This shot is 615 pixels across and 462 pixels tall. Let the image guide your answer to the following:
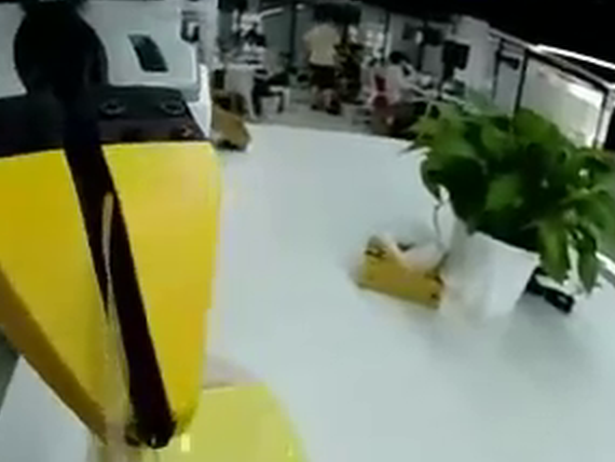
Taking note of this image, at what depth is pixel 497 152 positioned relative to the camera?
59.2 cm

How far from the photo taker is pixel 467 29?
5.410 m

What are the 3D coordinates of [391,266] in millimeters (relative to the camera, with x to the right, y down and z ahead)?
(124, 49, 667)

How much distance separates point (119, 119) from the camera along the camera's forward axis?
0.261ft

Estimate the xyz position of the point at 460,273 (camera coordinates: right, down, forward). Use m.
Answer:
(0.236, 0.055, 0.672)

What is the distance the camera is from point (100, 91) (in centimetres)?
8.5

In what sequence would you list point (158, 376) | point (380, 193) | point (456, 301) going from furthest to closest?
point (380, 193)
point (456, 301)
point (158, 376)

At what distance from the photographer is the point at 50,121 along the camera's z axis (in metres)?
0.072

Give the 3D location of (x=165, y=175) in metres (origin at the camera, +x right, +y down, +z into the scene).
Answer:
(-0.023, -0.010, 0.073)

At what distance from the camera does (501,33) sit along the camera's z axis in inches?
207.87

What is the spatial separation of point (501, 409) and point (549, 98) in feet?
19.618

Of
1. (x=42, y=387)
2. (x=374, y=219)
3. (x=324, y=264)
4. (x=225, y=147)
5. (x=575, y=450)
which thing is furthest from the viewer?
(x=225, y=147)

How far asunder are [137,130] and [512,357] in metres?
0.643

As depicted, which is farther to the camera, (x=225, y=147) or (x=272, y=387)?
(x=225, y=147)

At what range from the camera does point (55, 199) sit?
0.061 metres

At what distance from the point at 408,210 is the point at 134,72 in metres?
1.026

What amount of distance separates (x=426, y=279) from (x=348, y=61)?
5635 millimetres

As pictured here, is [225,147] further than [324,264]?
Yes

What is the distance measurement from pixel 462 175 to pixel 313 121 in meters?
4.811

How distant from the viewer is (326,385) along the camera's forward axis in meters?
0.482

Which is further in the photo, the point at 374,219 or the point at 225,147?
the point at 225,147

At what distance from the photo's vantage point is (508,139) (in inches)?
23.03

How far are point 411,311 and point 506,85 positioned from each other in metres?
5.807
